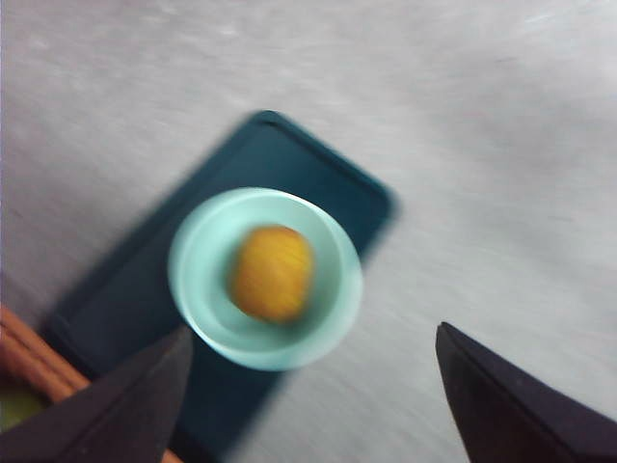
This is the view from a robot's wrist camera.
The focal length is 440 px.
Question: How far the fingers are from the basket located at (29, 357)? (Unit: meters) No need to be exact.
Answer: 0.21 m

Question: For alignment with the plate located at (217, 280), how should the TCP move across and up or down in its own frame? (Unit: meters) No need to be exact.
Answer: left by 0.08 m, down by 0.08 m

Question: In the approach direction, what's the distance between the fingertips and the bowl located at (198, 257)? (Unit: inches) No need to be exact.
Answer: 7 in

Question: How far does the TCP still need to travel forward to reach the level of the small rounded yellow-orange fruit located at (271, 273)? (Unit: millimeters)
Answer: 171 mm

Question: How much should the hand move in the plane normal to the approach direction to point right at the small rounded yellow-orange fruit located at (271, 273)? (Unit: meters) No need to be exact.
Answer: left by 0.03 m, down by 0.06 m

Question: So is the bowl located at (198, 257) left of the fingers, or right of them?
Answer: left

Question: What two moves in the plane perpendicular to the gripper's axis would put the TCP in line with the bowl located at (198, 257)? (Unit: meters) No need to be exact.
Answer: left by 0.08 m, down by 0.05 m

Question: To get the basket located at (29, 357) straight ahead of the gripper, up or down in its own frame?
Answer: down

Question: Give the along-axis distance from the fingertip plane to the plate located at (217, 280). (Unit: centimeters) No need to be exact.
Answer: 19 cm

